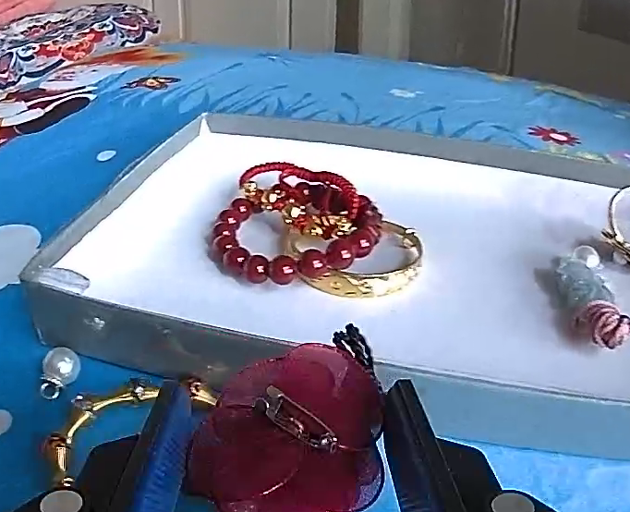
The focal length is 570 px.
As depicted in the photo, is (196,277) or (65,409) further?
(196,277)

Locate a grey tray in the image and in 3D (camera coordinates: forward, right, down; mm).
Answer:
(576, 415), at (154, 79, 47)

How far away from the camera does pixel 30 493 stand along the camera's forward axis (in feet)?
0.49

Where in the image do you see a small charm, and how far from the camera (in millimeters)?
(587, 299), 213 millimeters

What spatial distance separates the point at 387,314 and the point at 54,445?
0.13 m

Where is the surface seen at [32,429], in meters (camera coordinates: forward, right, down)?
(0.172, -0.096, 0.060)

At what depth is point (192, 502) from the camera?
151 millimetres

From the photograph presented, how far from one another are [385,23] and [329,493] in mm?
823

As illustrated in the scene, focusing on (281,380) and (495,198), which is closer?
(281,380)

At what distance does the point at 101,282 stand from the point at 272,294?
74 millimetres

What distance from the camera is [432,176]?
0.989 ft

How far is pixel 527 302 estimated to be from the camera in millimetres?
230

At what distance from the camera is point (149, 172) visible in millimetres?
273

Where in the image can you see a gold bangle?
[374, 283]

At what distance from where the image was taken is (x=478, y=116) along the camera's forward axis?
421 mm

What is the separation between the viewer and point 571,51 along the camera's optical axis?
2.473 feet

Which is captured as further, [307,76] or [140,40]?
[140,40]

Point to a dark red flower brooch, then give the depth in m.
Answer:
(291, 462), 0.109 m

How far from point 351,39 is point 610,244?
71.9 cm

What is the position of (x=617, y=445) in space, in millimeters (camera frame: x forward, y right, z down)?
(159, 99, 61)

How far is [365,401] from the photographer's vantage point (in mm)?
122
